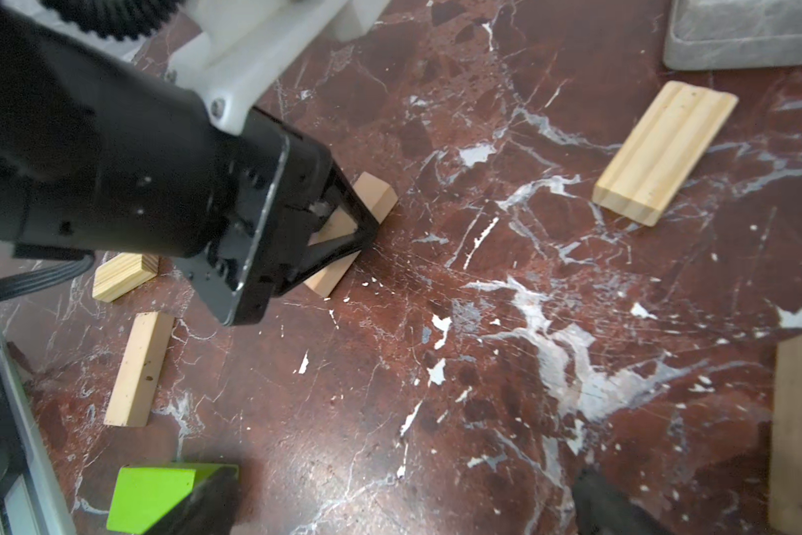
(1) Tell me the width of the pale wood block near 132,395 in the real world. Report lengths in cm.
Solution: 2.8 cm
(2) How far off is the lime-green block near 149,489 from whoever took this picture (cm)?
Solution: 18.2 cm
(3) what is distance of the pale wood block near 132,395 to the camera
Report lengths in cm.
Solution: 23.3 cm
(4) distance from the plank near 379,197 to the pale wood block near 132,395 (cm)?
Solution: 21.2 cm
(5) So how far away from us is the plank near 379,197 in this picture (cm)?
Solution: 20.5 cm
